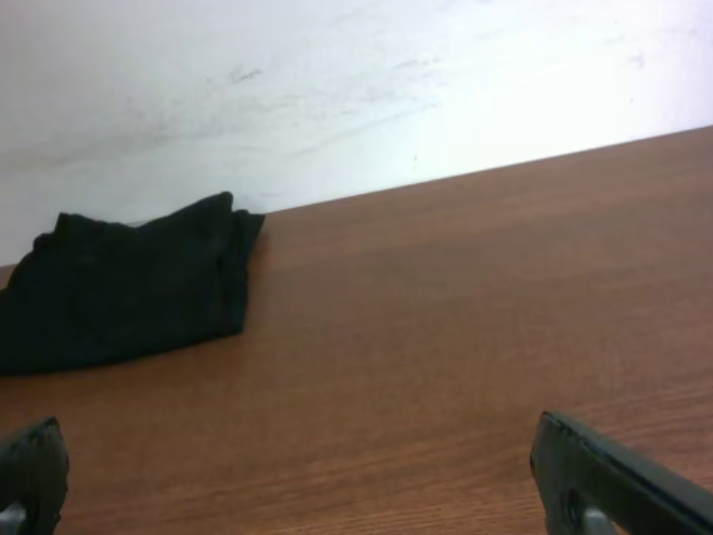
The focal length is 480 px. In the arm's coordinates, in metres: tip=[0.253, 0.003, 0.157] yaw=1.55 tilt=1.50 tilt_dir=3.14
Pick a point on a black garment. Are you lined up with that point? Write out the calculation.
Black garment: at (125, 292)
Spot straight below the gripper: below the image
Gap right in the image: about -0.210 m
Gap up in the image: about 0.342 m
Image right, in the arm's axes = (cos(yaw), sin(yaw)) = (cos(1.55), sin(1.55)) = (0.021, 1.000)
Image up, in the arm's axes = (-sin(yaw), cos(yaw)) = (-1.000, 0.021)
Move = gap right * image right + gap up * image up = -0.210 * (0.021, 1.000) + 0.342 * (-1.000, 0.021) = (-0.346, -0.203) m
Goal = tip + move = (0.253, 0.003) + (-0.346, -0.203) = (-0.093, -0.200) m
Distance to move = sqrt((-0.346)^2 + (-0.203)^2) = 0.401 m
Lined up (within 0.02 m)? 0.401 >= 0.02, so no
